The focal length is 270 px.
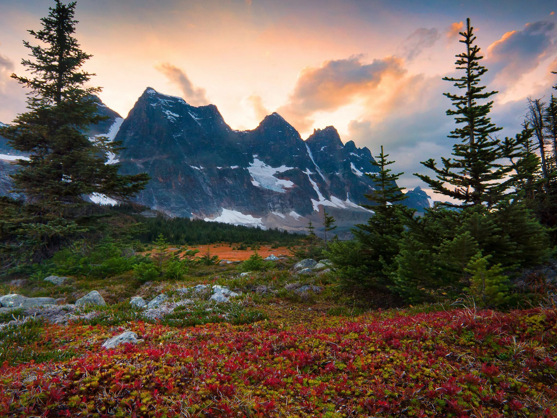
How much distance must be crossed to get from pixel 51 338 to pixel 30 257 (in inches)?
642

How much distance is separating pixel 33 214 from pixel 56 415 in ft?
65.5

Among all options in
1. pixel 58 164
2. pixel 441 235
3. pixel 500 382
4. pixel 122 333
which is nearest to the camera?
pixel 500 382

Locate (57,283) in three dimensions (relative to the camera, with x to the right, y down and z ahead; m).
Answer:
(-11.89, 4.08, 14.77)

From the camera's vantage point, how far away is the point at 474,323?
5196mm

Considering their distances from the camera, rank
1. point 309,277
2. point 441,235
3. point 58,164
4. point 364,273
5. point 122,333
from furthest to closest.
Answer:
point 58,164 > point 309,277 > point 364,273 > point 441,235 > point 122,333

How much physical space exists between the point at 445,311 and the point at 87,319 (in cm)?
971

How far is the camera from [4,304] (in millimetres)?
9720

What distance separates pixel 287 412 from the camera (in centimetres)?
328

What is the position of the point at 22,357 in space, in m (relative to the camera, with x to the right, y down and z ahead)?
(-5.02, 2.94, 5.33)

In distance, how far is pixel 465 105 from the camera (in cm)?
1062

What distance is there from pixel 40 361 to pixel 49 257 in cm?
1776

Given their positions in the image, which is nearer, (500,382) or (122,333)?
(500,382)

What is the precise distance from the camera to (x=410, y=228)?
29.6ft

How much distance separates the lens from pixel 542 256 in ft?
25.1

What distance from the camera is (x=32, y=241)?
17738 millimetres

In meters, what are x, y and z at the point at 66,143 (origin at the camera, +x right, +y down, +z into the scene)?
(-14.56, -4.43, 19.19)

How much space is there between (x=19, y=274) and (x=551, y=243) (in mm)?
31241

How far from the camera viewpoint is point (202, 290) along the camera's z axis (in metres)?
11.7

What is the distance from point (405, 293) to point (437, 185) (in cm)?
449

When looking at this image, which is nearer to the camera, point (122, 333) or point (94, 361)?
point (94, 361)

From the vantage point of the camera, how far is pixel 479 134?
10.0m
